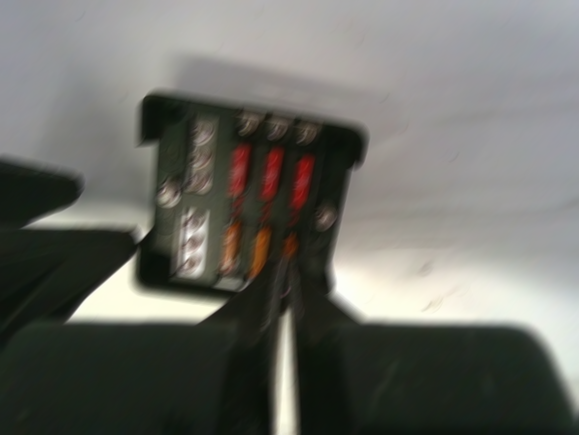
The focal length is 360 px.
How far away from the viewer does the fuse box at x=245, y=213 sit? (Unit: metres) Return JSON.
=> {"result_m": 0.154}
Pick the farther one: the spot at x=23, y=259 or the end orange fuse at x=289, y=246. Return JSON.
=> {"result": "end orange fuse at x=289, y=246"}
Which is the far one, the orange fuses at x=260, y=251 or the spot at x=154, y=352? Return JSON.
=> {"result": "orange fuses at x=260, y=251"}
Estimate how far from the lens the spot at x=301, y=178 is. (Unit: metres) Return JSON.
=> {"result_m": 0.146}
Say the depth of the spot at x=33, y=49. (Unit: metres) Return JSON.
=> {"result_m": 0.156}
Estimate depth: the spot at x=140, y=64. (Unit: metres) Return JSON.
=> {"result_m": 0.158}
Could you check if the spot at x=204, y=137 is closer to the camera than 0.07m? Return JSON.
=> {"result": false}
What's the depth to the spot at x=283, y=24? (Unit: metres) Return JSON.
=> {"result_m": 0.153}
